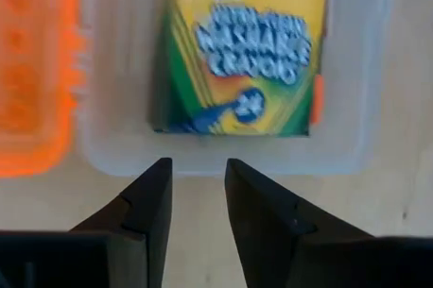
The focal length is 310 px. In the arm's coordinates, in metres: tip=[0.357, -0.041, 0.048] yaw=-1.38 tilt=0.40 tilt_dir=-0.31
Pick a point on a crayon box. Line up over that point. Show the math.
Crayon box: at (263, 38)
Going straight down, the gripper lands at: (174, 158)
Offset right in the picture ~ 0.031 m
Offset up in the picture ~ 0.053 m
Picture right, in the arm's axes = (cos(yaw), sin(yaw)) = (cos(-1.38), sin(-1.38)) = (0.190, -0.982)
Picture up, in the arm's axes = (-sin(yaw), cos(yaw)) = (0.982, 0.190)
Move = offset right * picture right + offset up * picture up = 0.031 * (0.190, -0.982) + 0.053 * (0.982, 0.190) = (0.058, -0.020) m
Goal = tip + move = (0.357, -0.041) + (0.058, -0.020) = (0.415, -0.061) m
Distance to move = sqrt(0.058**2 + (-0.020)**2) = 0.061 m
Lined up to begin with (within 0.02 m)? 0.061 >= 0.02, so no
